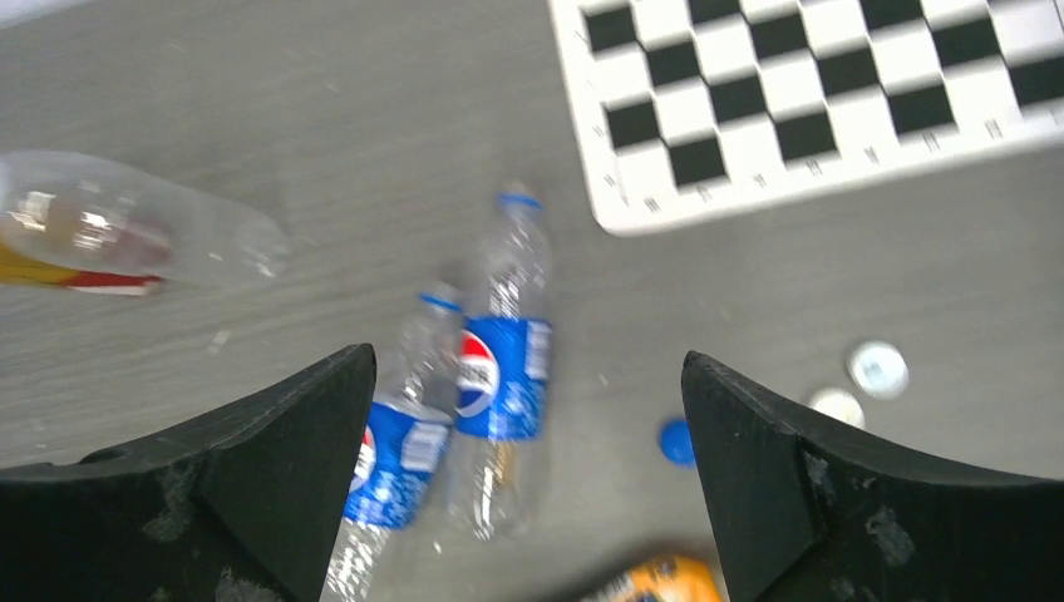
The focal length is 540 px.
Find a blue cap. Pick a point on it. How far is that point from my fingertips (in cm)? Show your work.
Where the fingertips would meet: pixel (523, 364), depth ≈ 14.9 cm
Blue cap: pixel (674, 442), depth ≈ 36.3 cm
Forward = object depth - fingertip depth = 36.3 - 14.9 = 21.4 cm
Right of the fingertips ≈ 9.6 cm
Down from the fingertips ≈ 7.6 cm
Total distance = √(forward² + right² + down²) = √(21.4² + 9.6² + 7.6²) = 24.7 cm
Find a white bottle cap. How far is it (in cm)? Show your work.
Position in the image: (877, 366)
Edge pixels: (857, 348), (901, 392)
Apparent size = √((901 - 857)² + (392 - 348)²) = 62 px
Real size ≈ 4.2 cm
Distance from the camera = focal length · real size / apparent size = 540 · 4.2 / 62 = 36.6 cm
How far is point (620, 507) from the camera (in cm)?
37.7
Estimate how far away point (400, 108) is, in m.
0.42
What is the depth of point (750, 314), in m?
0.37
